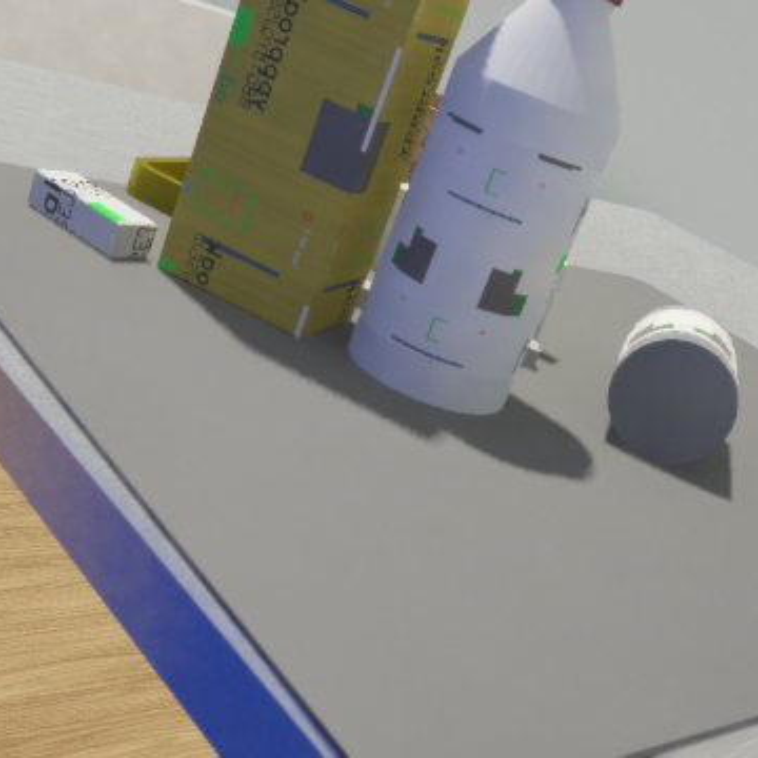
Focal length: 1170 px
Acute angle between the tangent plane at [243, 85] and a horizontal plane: 90 degrees
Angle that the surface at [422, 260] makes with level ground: 90 degrees
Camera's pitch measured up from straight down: 71 degrees
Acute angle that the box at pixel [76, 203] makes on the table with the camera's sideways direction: 39 degrees
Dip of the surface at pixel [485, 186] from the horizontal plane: 90 degrees
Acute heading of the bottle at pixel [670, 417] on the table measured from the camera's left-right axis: 73 degrees
